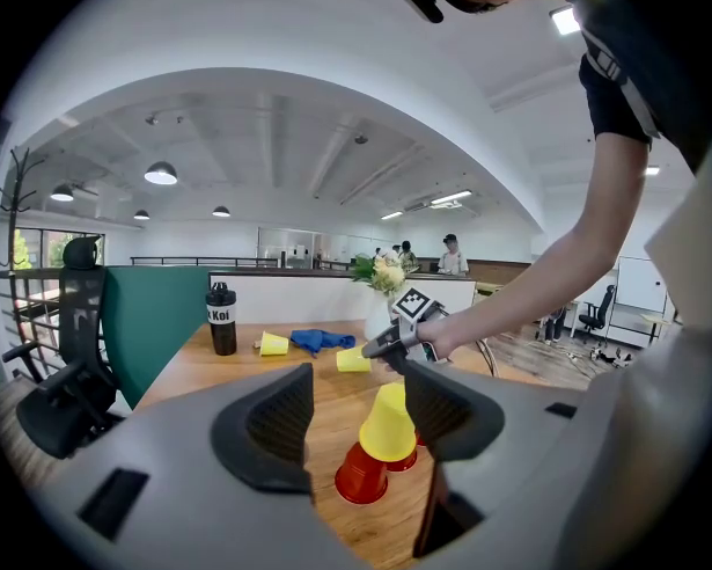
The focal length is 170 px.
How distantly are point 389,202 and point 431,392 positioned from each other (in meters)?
6.11

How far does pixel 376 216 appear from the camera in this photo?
5.75 m

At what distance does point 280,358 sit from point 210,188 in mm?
6173

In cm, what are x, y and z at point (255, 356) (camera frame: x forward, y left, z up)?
(45.7, 29.9, -21.4)

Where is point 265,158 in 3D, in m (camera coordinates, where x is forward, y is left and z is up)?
(3.173, 2.074, 2.899)

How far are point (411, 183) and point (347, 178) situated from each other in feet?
5.66

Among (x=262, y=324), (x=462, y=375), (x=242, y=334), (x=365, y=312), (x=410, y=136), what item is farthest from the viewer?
(x=410, y=136)

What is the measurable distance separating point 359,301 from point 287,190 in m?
5.57

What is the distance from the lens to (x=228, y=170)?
347.3 cm

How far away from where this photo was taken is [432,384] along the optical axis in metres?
0.08

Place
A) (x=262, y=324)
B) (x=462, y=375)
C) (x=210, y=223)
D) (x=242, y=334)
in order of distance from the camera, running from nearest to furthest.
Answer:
(x=462, y=375), (x=242, y=334), (x=262, y=324), (x=210, y=223)

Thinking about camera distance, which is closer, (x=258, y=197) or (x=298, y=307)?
(x=298, y=307)

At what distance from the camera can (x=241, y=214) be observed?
4.49 metres

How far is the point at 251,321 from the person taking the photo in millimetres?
687

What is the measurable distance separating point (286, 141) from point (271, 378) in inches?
168.18

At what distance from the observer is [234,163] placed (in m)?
3.22

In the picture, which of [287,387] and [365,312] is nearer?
[287,387]

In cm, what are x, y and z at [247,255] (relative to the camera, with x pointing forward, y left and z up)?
(488.1, 340.3, 91.0)

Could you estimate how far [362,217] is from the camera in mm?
5765

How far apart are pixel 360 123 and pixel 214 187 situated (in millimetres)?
4603

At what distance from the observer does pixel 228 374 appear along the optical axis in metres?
0.35

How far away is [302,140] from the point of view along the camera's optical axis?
281.6cm

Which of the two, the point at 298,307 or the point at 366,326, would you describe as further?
the point at 298,307
